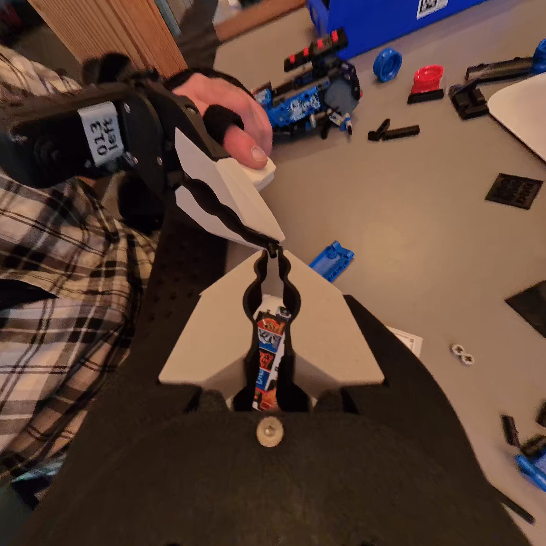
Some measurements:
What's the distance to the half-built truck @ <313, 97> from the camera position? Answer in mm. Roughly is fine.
272
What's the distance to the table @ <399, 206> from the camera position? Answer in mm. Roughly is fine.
237
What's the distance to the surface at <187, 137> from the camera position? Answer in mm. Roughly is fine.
150
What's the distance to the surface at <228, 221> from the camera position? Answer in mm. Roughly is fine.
167
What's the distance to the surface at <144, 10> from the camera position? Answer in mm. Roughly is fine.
515
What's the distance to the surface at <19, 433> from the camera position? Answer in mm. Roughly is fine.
189
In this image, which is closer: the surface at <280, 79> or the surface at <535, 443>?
surface at <535, 443>
